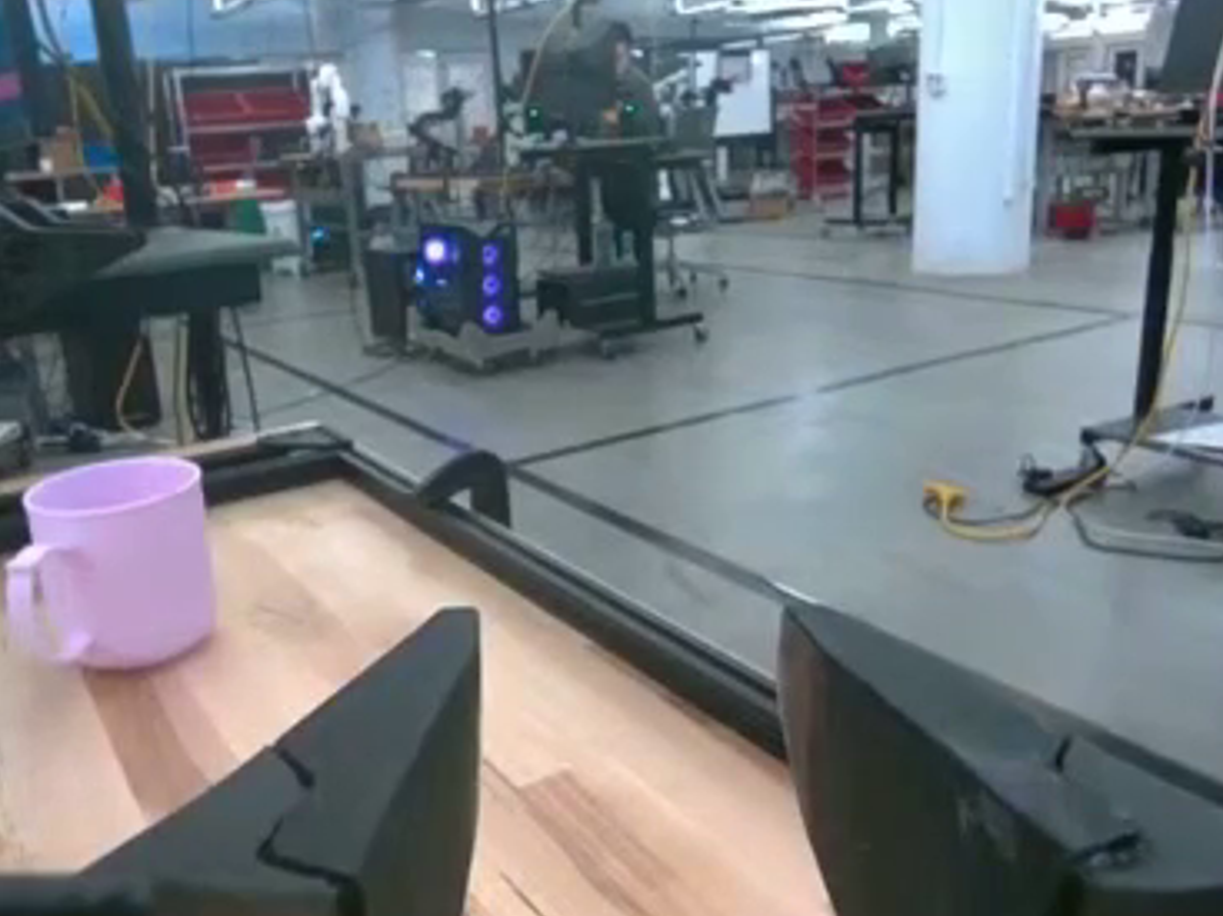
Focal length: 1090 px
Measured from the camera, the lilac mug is 520 mm away.
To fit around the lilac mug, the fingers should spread 97 mm.
